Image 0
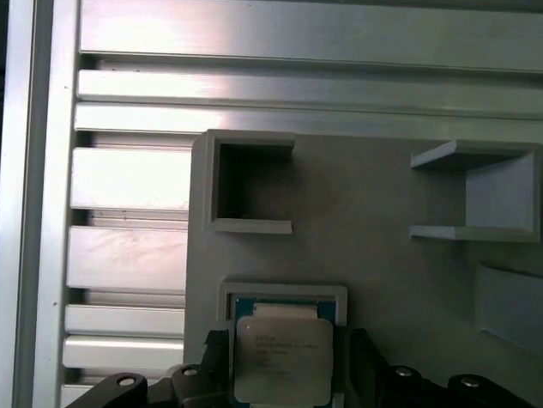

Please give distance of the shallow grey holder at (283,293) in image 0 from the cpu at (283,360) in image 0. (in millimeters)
29 millimeters

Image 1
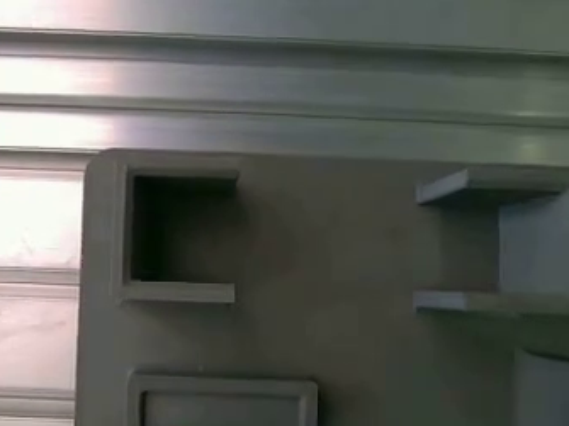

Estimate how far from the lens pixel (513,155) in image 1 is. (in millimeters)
240 millimeters

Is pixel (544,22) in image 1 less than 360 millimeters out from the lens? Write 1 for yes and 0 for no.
1

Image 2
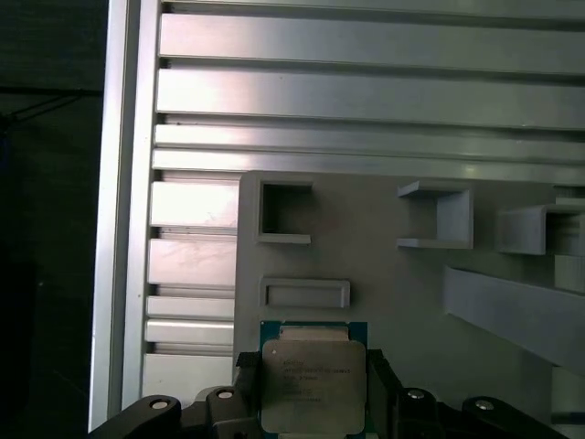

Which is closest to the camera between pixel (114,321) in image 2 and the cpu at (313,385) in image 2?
the cpu at (313,385) in image 2

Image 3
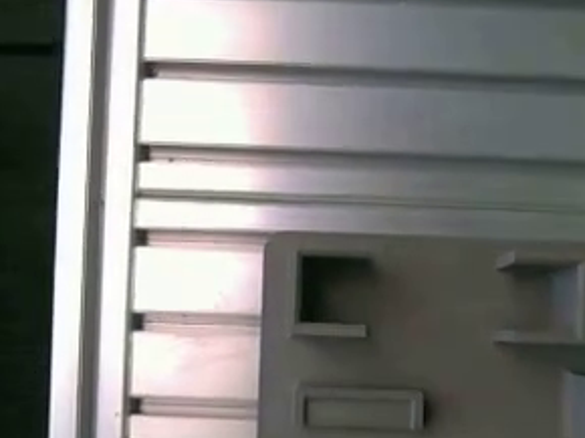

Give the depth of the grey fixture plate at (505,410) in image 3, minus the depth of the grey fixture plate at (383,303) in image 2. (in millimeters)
115 millimeters

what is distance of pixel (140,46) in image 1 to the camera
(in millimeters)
227 millimeters

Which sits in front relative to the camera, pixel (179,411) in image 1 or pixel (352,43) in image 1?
pixel (179,411) in image 1

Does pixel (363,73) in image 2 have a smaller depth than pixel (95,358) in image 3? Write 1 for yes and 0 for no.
1

